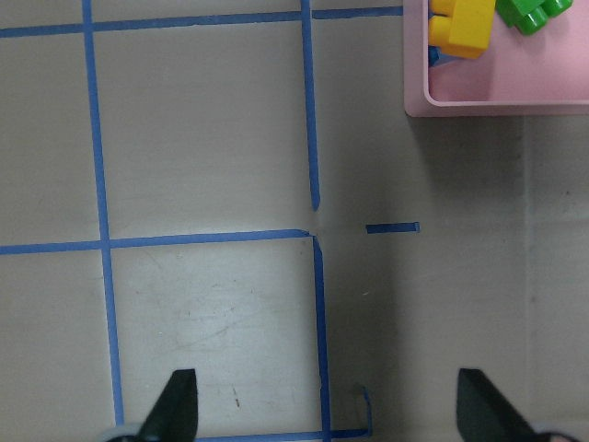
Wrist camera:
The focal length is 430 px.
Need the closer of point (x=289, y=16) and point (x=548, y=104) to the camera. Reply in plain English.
Point (x=548, y=104) is closer to the camera.
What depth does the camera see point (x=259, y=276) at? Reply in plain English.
Roughly 48.8 cm from the viewpoint.
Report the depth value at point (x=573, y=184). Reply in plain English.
About 48.2 cm.
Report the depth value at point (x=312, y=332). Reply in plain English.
Depth: 49.2 cm.
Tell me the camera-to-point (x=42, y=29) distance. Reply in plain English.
Approximately 46.9 cm.
